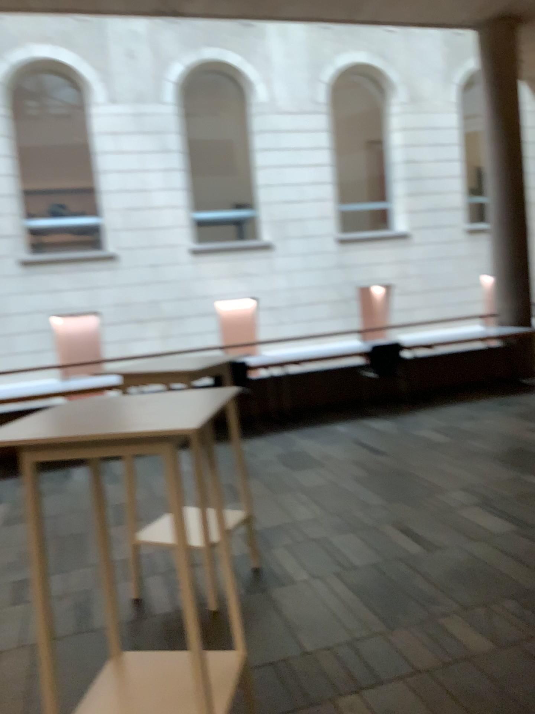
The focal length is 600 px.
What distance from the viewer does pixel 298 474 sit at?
4836 millimetres

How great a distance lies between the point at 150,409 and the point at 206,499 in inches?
16.5

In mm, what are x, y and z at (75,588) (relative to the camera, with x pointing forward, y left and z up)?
(3211, 1031, -1245)

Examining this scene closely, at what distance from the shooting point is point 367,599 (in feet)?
9.25

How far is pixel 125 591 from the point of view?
307cm

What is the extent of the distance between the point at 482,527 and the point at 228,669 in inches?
82.0

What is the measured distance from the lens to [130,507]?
2473mm

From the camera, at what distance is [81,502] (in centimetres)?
448

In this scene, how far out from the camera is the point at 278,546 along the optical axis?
3.49 metres

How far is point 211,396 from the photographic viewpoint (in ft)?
5.85

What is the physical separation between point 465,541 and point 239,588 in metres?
1.28

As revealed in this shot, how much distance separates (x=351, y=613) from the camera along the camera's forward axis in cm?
272

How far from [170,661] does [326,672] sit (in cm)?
68

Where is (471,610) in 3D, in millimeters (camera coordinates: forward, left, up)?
(2645, -889, -1124)

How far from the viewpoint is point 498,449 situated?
494cm

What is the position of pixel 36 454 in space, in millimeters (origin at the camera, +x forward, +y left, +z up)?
(1510, 583, -250)

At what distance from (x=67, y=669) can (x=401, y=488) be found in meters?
2.54
